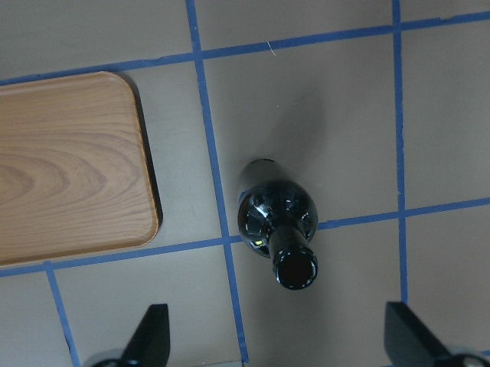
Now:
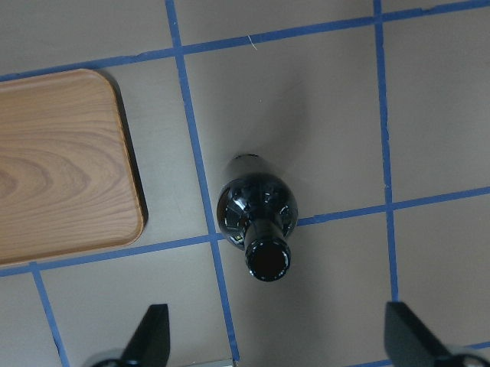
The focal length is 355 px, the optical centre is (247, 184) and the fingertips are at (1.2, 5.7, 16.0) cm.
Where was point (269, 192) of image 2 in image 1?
[290, 199]
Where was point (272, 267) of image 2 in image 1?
[300, 276]
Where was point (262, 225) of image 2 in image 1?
[287, 233]
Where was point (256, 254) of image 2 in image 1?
[285, 264]
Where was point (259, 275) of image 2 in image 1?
[287, 284]
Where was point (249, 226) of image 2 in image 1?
[272, 233]
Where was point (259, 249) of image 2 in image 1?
[288, 259]
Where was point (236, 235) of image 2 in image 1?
[256, 240]
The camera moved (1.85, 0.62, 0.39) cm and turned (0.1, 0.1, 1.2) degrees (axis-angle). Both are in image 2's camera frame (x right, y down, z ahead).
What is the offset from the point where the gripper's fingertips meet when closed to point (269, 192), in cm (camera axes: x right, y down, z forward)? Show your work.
Match in image 1: (290, 199)
Lens distortion: small
Without the rotation = (290, 199) rotated by (-0.1, -0.1, -1.2) degrees = (290, 199)
Parallax in x = 290 − 269 = 21 px
Pixels from centre = 290 − 247 = 43 px
Depth = (focal length × move right − pixels from centre × move ahead) ÷ parallax = (355 × 1.85 − 43 × 0.39) ÷ 21 = (656.75 − 16.77) ÷ 21 = 639.98 ÷ 21 = 30.5 cm
Right of the camera = (x − centre x) × depth ÷ focal length = (269 − 247) × 30.5 ÷ 355 = 1.9 cm
Down from the camera = (y − centre y) × depth ÷ focal length = (192 − 184) × 30.5 ÷ 355 = 0.7 cm
From the fingertips = (right, down, depth) − fingertips = (1.9, 0.7, 30.5) − (1.2, 5.7, 16.0) = (0.7, -5.0, 14.5) cm
Between the fingers? no
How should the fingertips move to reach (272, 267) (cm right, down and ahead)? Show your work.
Match in image 1: (300, 276)
Lens distortion: small
Without the rotation = (300, 276) rotated by (-0.1, -0.1, -1.2) degrees = (301, 276)
Parallax in x = 301 − 272 = 29 px
Pixels from centre = 301 − 247 = 54 px
Depth = (focal length × move right − pixels from centre × move ahead) ÷ parallax = (355 × 1.85 − 54 × 0.39) ÷ 29 = (656.75 − 21.06) ÷ 29 = 635.69 ÷ 29 = 21.9 cm
Right of the camera = (x − centre x) × depth ÷ focal length = (272 − 247) × 21.9 ÷ 355 = 1.5 cm
Down from the camera = (y − centre y) × depth ÷ focal length = (267 − 184) × 21.9 ÷ 355 = 5.1 cm
From the fingertips = (right, down, depth) − fingertips = (1.5, 5.1, 21.9) − (1.2, 5.7, 16.0) = (0.3, -0.6, 5.9) cm
Between the fingers? no
